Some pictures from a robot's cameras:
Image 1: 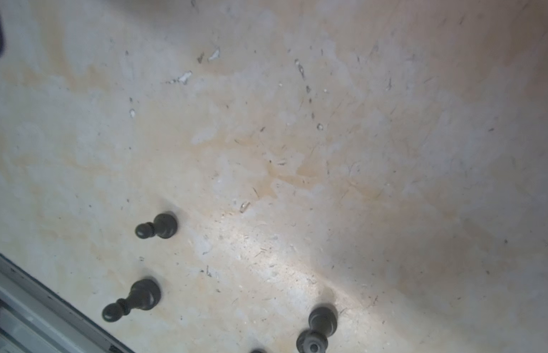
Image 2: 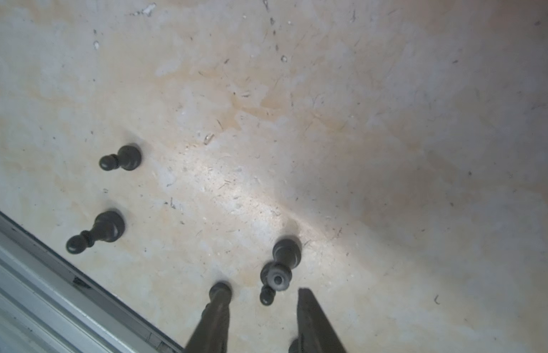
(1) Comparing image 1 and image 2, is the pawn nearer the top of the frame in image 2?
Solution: yes
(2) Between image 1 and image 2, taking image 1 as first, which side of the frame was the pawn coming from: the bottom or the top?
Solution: the bottom
